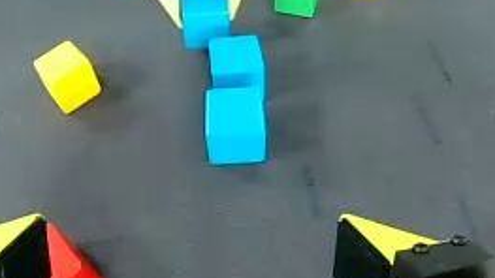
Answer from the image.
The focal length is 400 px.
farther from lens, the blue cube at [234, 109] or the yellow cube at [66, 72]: yellow cube
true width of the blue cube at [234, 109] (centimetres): 2.9
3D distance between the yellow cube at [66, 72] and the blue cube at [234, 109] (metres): 0.109
